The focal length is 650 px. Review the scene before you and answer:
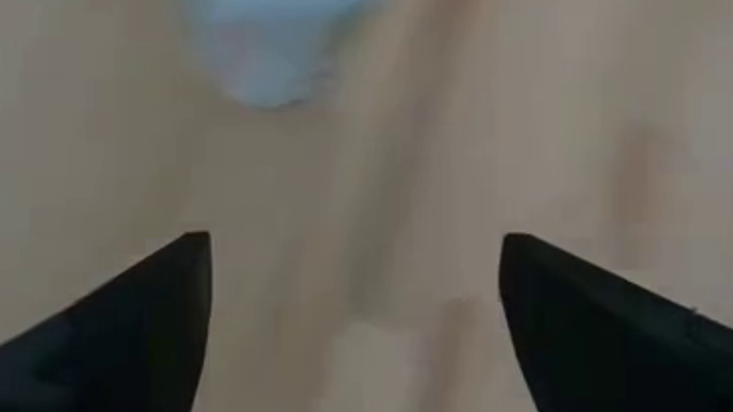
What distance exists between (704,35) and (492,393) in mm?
259

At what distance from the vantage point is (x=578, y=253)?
371 millimetres

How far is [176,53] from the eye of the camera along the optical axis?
331 millimetres

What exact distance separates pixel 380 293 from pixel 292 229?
0.056 m

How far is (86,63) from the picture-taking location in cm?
31.4

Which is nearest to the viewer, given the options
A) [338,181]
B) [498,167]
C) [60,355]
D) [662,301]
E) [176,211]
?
[60,355]

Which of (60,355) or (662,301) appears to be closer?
(60,355)

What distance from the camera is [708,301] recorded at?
0.386 meters

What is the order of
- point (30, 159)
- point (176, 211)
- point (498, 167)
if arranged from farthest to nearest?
1. point (498, 167)
2. point (176, 211)
3. point (30, 159)

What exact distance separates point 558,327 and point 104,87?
0.931 feet

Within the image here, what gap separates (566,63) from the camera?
38.8 centimetres

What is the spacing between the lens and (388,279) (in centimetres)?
34.2

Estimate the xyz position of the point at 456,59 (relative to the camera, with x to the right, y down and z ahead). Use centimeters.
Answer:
(5.1, -8.5, 37.1)

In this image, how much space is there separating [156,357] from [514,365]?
0.991 feet

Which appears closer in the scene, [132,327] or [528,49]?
[132,327]

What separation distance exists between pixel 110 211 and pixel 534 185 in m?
0.228

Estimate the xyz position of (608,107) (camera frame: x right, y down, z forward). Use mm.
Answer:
(141, -59, 390)

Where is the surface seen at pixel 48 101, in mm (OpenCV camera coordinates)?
(-152, -50, 294)

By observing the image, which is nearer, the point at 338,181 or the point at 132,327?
the point at 132,327

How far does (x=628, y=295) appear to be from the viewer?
87mm

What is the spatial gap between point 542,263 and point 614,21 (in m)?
0.351

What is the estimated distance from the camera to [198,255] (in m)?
0.094

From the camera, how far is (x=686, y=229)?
390mm
